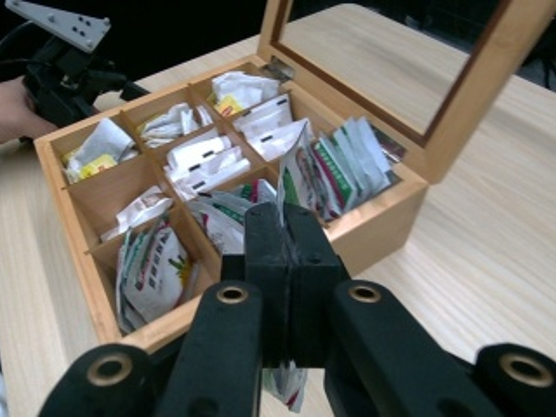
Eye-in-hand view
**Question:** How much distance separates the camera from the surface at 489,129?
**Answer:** 16.4 in

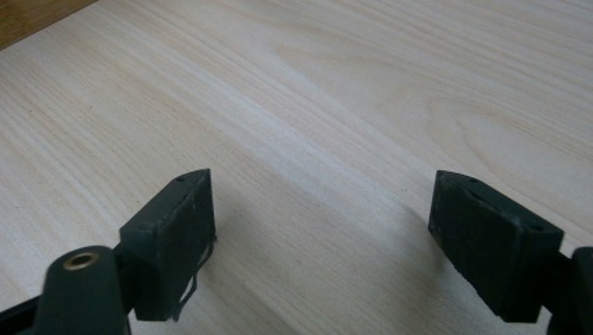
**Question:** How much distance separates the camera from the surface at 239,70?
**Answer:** 5.6 in

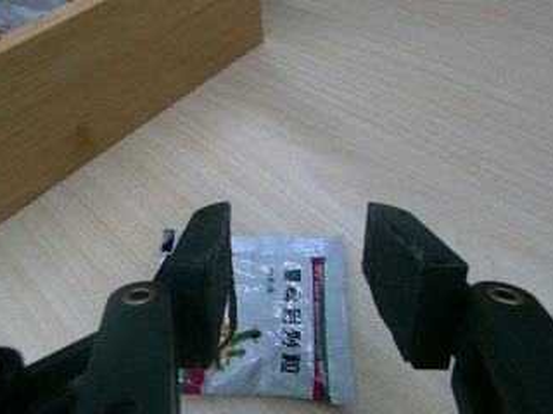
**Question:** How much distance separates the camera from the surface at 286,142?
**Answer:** 8.5 in

